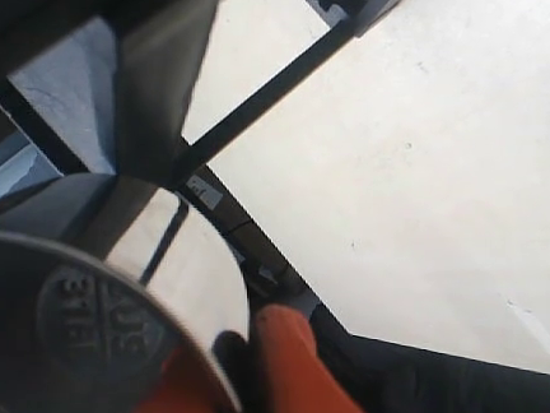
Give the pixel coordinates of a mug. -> (36, 333)
